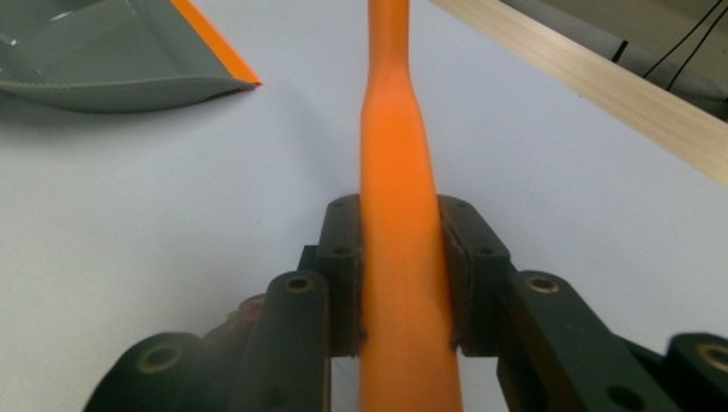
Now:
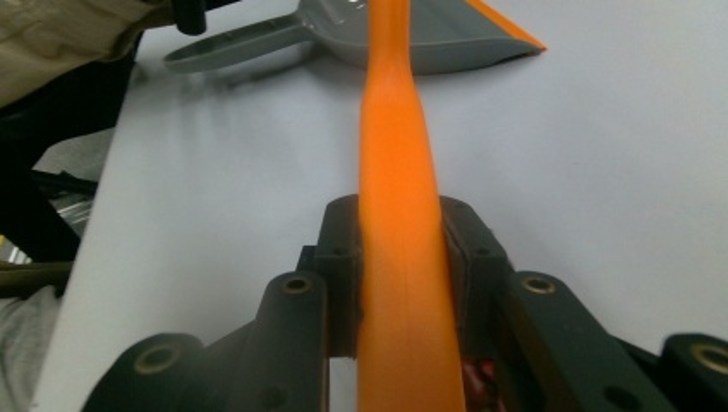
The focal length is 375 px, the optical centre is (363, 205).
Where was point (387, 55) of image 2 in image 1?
moved
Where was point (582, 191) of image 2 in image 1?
[260, 255]
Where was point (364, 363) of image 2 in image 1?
on the gripper
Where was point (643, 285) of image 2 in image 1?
hidden
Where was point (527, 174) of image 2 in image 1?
[209, 240]
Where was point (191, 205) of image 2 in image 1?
out of view
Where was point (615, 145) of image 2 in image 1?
[301, 196]
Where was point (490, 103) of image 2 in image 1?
[189, 151]
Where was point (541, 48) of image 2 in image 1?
[255, 84]
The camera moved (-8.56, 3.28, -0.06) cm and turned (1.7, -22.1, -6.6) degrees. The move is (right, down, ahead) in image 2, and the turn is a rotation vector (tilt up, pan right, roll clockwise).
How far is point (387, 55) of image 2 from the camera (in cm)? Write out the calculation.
Same point in image 1: it moved, so can't triangulate
Depth by eye: about 10.7 cm
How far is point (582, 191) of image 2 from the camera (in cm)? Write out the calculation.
Same point in image 1: (260, 255)
Lens distortion: small
Corrected for the turn = (260, 255) rotated by (-1.7, 22.1, 6.6) degrees = (401, 261)
Disparity in x = 401 - 582 = -181 px
Pixels from centre = 401 - 363 = 38 px
Depth = (focal length * move right - pixels from centre * move ahead) / disparity = (375 * (-8.56) - 38 * (-0.06)) / (-181) = (-3210 - (-2.28)) / (-181) = -3207.72 / (-181) = 17.7 cm
